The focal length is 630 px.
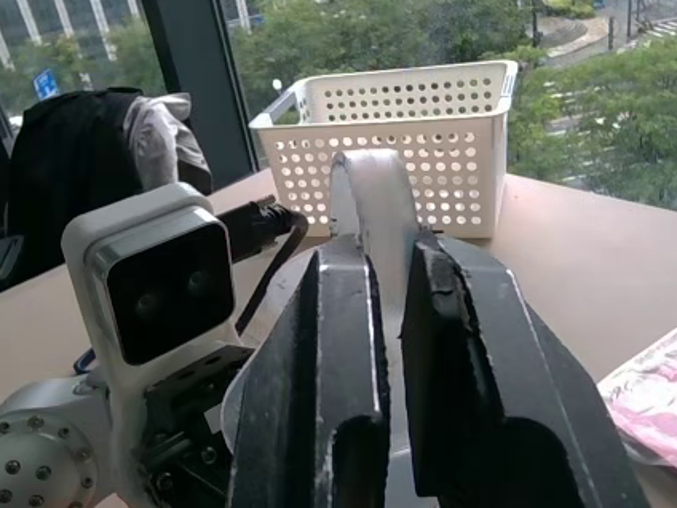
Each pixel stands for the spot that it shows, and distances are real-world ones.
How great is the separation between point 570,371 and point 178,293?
0.153 meters

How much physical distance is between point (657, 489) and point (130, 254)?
12.05 inches

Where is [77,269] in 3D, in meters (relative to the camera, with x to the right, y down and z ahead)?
(-0.080, 0.005, 0.195)

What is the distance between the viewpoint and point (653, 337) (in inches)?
17.40

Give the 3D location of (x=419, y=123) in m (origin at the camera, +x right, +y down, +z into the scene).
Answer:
(0.068, -0.110, 0.546)

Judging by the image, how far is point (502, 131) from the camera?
537 mm

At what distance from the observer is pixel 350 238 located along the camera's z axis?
9.8 centimetres

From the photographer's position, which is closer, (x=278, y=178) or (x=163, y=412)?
(x=163, y=412)

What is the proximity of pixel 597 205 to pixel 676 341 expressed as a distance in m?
0.211

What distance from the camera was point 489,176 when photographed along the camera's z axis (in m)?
0.546

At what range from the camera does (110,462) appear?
8.87 inches

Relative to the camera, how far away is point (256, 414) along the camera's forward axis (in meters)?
0.064

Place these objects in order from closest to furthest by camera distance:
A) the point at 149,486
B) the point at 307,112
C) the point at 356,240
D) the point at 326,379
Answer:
1. the point at 326,379
2. the point at 356,240
3. the point at 149,486
4. the point at 307,112

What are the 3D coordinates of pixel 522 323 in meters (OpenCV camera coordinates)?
(0.021, 0.008, 0.073)

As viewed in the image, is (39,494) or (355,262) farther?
(39,494)

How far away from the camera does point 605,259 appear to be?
1.712 ft

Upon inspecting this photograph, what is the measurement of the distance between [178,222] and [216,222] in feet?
0.040

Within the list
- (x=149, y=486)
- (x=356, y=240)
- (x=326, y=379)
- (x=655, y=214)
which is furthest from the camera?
(x=655, y=214)

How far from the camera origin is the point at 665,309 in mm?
461

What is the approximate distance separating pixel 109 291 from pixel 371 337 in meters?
0.136

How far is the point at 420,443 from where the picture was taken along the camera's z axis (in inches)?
3.16

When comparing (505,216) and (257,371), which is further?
(505,216)

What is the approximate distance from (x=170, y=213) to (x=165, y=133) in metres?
0.976
